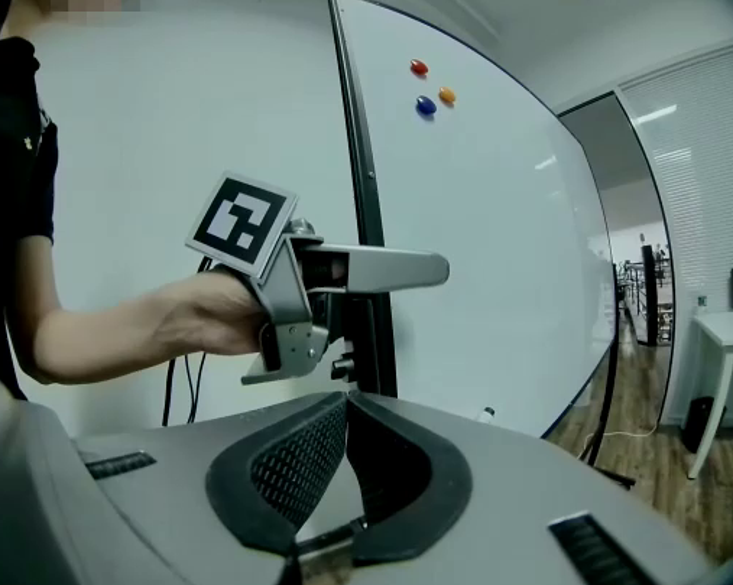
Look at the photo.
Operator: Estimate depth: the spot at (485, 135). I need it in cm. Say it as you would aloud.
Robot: Twenty-six centimetres.
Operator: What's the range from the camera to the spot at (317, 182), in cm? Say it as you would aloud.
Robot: Forty-eight centimetres.
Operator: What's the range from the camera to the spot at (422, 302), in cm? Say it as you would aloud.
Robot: Twenty centimetres.
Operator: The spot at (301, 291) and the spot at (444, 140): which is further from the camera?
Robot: The spot at (444, 140).
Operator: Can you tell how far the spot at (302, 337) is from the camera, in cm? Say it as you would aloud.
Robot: Fifteen centimetres.
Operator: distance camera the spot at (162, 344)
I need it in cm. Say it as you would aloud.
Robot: Twelve centimetres.
